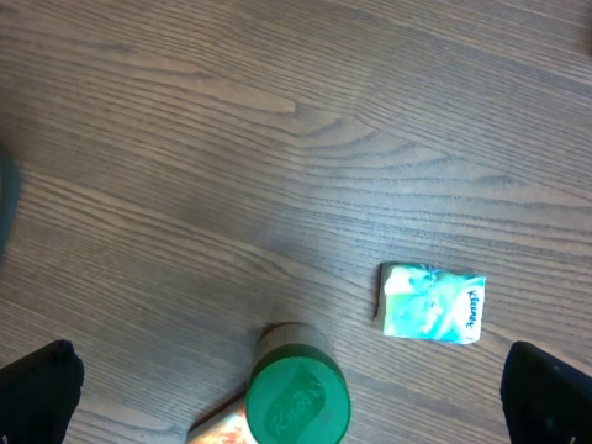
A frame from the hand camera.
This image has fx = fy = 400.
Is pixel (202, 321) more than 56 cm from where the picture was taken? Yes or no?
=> No.
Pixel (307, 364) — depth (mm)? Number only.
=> 240
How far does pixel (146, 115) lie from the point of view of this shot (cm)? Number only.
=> 32.3
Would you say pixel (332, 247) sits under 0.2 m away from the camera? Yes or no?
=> No.
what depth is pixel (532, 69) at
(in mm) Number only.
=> 333
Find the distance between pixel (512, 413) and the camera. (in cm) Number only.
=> 8.6
